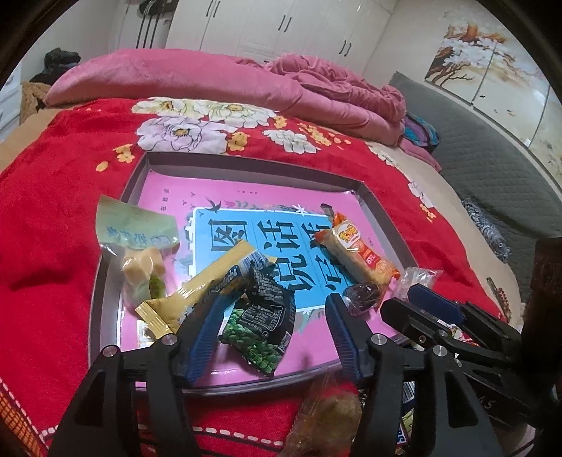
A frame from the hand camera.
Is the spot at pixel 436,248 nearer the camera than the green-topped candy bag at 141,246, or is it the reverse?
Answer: the green-topped candy bag at 141,246
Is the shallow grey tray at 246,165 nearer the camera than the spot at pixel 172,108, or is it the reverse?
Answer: the shallow grey tray at 246,165
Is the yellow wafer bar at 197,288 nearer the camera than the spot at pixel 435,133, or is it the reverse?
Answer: the yellow wafer bar at 197,288
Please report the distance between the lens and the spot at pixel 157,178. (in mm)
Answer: 206 mm
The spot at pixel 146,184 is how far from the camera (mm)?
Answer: 194 mm
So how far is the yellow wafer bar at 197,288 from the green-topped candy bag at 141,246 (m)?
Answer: 0.056 m
